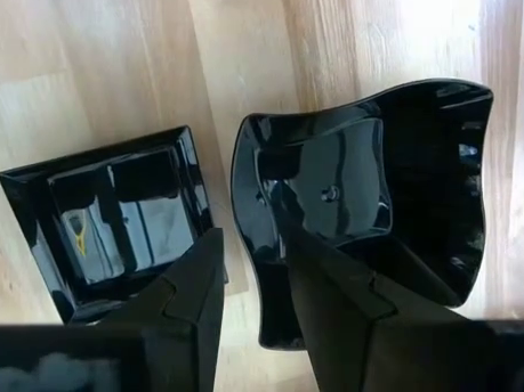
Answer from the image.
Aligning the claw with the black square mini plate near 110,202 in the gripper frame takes 0.054 metres to the left and 0.001 metres up.
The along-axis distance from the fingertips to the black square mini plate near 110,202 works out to 0.030 metres.
